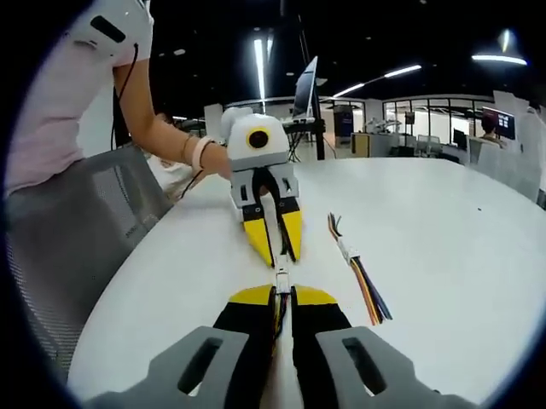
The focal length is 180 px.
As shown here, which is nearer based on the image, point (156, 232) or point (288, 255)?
point (288, 255)

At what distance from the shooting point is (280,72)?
12.584 ft

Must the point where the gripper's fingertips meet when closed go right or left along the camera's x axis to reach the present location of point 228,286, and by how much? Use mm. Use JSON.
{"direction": "left", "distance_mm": 55}

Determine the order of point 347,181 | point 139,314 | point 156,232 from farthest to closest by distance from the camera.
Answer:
point 347,181 → point 156,232 → point 139,314

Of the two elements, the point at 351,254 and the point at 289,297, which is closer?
the point at 289,297

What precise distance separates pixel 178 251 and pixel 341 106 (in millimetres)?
6156

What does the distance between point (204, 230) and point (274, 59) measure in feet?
14.672

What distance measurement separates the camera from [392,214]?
0.748 ft

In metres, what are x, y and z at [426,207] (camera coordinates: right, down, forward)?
(0.249, -0.002, 0.230)

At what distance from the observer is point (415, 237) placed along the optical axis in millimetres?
170

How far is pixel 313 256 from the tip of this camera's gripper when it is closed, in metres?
0.051

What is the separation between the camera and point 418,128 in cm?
396.7

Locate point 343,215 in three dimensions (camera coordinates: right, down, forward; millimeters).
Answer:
(91, 9, 244)

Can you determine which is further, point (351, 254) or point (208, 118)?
point (208, 118)

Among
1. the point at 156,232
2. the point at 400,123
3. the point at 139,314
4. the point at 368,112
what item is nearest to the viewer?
the point at 139,314

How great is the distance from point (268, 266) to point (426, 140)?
5865 mm

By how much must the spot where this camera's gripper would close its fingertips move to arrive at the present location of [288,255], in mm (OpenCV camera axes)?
(-1, -9, 49)

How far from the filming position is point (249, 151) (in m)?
0.179

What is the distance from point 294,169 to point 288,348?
19.64 inches

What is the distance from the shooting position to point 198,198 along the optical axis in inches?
14.83

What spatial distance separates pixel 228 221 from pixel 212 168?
10.1 cm

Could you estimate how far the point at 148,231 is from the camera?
258 mm

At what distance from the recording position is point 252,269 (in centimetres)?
16.3

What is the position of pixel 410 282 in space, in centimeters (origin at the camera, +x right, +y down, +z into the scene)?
(11.4, 6.4, 11.6)

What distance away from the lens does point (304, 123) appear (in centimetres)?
55.6

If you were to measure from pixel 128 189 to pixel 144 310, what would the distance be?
0.230 m

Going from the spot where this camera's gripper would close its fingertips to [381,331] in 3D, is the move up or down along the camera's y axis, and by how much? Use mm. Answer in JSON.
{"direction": "down", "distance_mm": 27}
